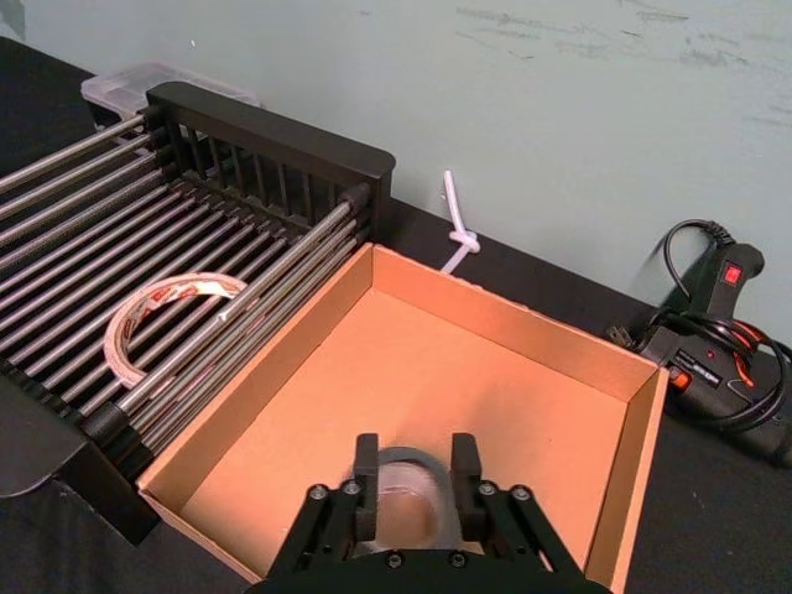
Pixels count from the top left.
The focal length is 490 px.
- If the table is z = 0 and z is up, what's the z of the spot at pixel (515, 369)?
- 0.0 centimetres
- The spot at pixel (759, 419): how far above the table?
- 3.4 centimetres
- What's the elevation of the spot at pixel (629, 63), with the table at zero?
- 15.2 centimetres
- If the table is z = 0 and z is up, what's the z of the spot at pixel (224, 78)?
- 5.2 centimetres
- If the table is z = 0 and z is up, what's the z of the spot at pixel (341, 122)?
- 5.2 centimetres
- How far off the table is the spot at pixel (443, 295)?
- 2.5 centimetres
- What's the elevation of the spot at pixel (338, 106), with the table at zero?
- 6.6 centimetres
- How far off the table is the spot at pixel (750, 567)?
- 0.0 centimetres
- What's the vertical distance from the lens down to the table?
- 25.3 centimetres
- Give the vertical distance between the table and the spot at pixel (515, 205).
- 3.5 centimetres
